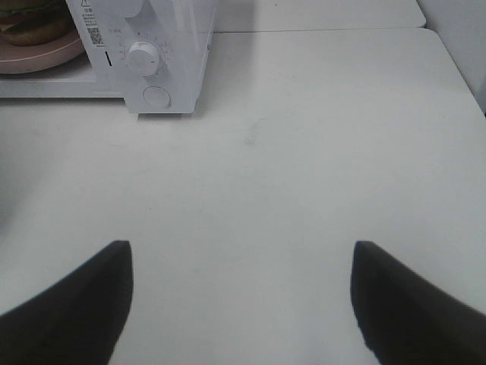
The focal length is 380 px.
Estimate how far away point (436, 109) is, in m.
0.532
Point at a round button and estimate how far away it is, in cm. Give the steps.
Position in the image: (142, 56)
Edges: (143, 42), (143, 75)
Span in the image = 75 - 42 = 33 px
Real span ~ 3.9 cm
Depth = focal length * real span / span in the image = 380 * 3.9 / 33 = 44.9 cm
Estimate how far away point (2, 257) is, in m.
0.406
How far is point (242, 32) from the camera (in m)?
0.705
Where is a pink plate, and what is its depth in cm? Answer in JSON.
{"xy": [17, 60], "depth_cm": 50.6}
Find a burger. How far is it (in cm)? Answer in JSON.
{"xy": [29, 22], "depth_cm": 56.5}
